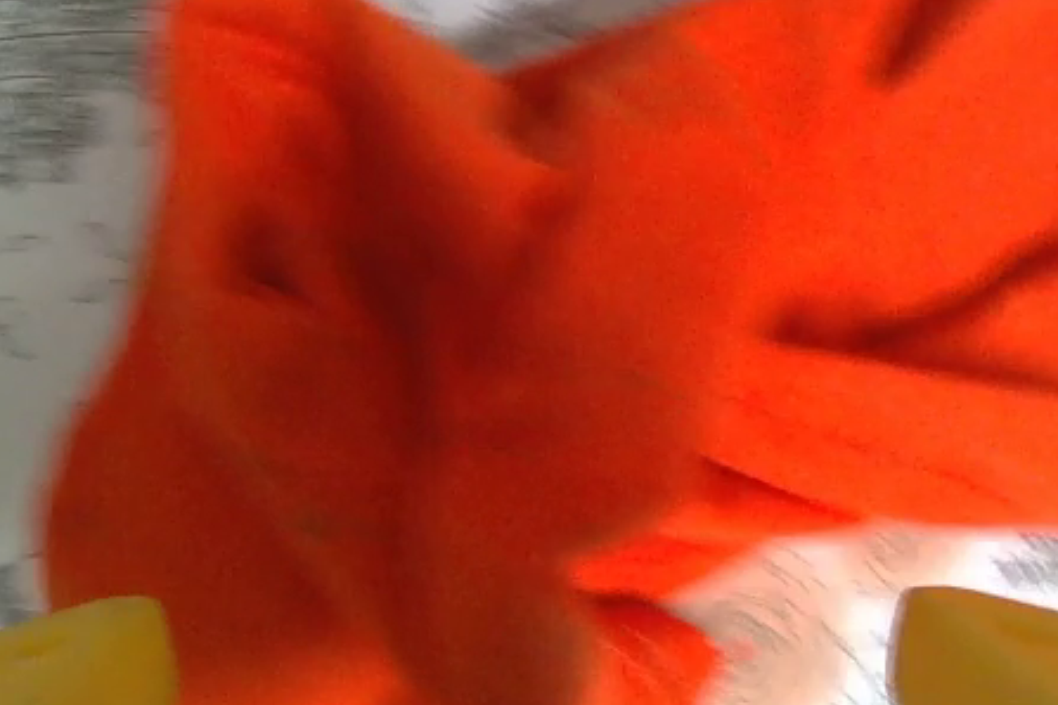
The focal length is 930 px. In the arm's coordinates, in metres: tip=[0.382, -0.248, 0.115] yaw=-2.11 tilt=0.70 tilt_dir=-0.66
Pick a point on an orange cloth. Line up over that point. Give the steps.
Orange cloth: pixel (881, 230)
Going straight down, the gripper lands at: (483, 578)
Gap right in the picture ≈ 0.087 m
Gap up in the picture ≈ 0.072 m
Picture right, in the arm's axes = (cos(yaw), sin(yaw)) = (cos(-2.11), sin(-2.11)) = (-0.513, -0.858)
Picture up, in the arm's axes = (-sin(yaw), cos(yaw)) = (0.858, -0.513)
Move = gap right × picture right + gap up × picture up = 0.087 × (-0.513, -0.858) + 0.072 × (0.858, -0.513) = (0.017, -0.112) m
Target = tip + move = (0.382, -0.248) + (0.017, -0.112) = (0.399, -0.360) m
Length of the move = √(0.017² + (-0.112)²) = 0.113 m
Lined up before moving (within 0.02 m)? 0.113 ≥ 0.02, so no
